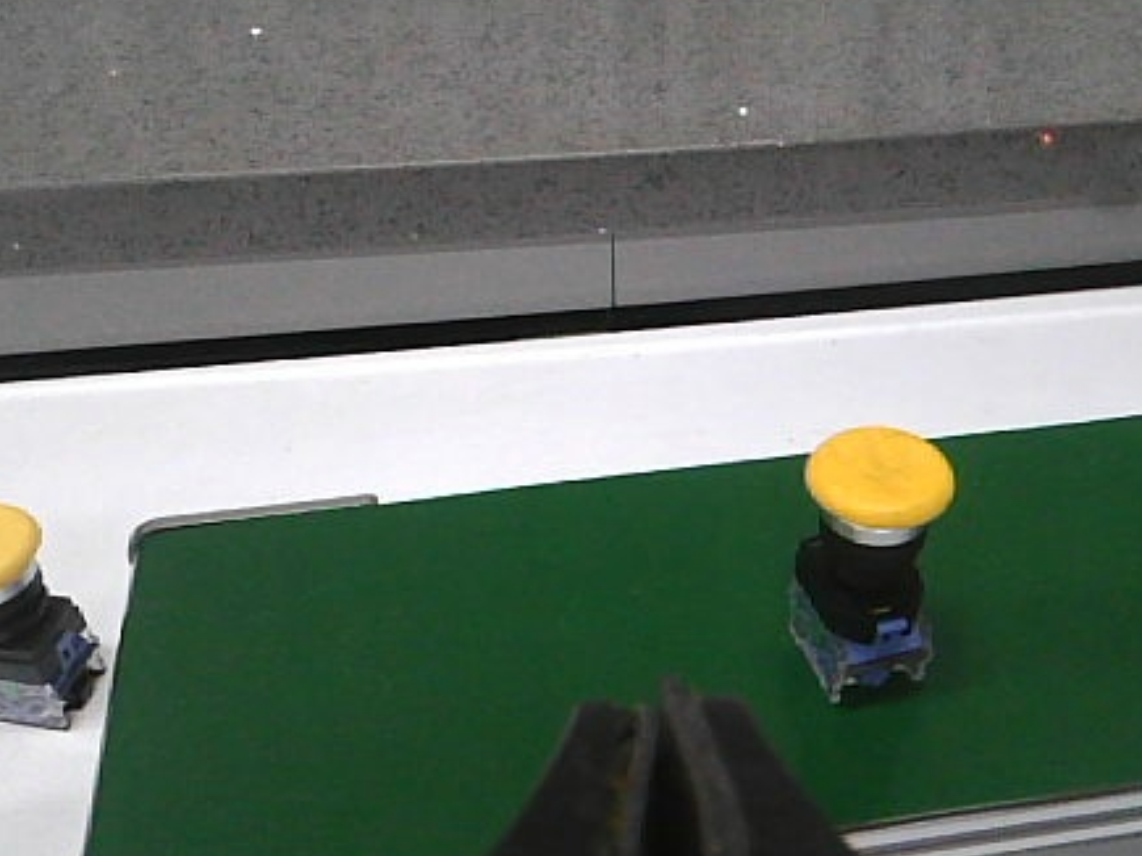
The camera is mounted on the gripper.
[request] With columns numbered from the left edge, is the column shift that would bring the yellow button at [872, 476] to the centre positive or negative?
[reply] negative
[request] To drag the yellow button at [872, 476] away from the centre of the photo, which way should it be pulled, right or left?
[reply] right
